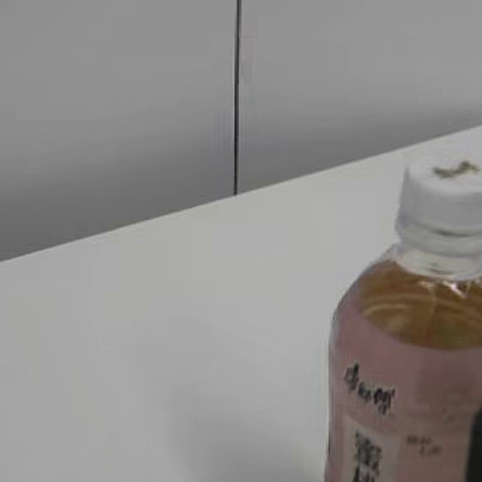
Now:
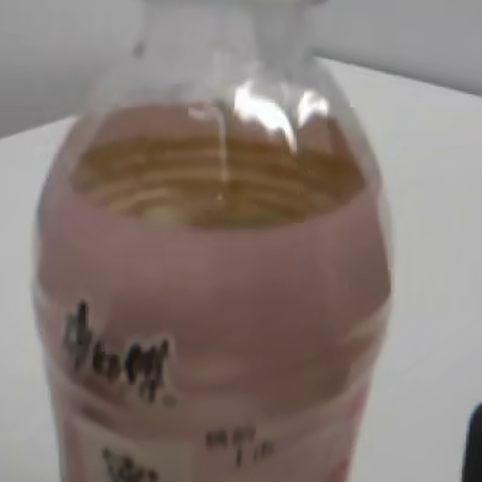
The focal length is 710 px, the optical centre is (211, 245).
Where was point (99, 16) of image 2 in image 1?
[364, 87]
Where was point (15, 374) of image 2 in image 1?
[276, 377]
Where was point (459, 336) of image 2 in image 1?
out of view
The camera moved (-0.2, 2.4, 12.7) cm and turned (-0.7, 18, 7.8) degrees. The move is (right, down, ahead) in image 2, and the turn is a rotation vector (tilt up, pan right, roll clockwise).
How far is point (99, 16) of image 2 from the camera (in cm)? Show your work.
Match in image 1: (364, 87)
Lens distortion: small
With the camera's turn undone = (364, 87) rotated by (0.7, -18, -7.8) degrees = (116, 76)
Shift in y = 76 - 16 = 60 px
Pixels from centre = 76 - 245 = -169 px
Depth = (focal length × move down - pixels from centre × move ahead) / shift = (710 × 2.4 - (-169) × 12.7) / 60 = (1704 - (-2146.3)) / 60 = 3850.3 / 60 = 64.2 cm
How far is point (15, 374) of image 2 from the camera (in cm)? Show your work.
Match in image 1: (276, 377)
Lens distortion: small
With the camera's turn undone = (276, 377) rotated by (0.7, -18, -7.8) degrees = (68, 375)
Shift in x = 68 - 15 = 53 px
Pixels from centre = 68 - 211 = -143 px
Depth = (focal length × move right - pixels from centre × move ahead) / shift = (710 × (-0.2) - (-143) × 12.7) / 53 = (-142 - (-1816.1)) / 53 = 1674.1 / 53 = 31.6 cm
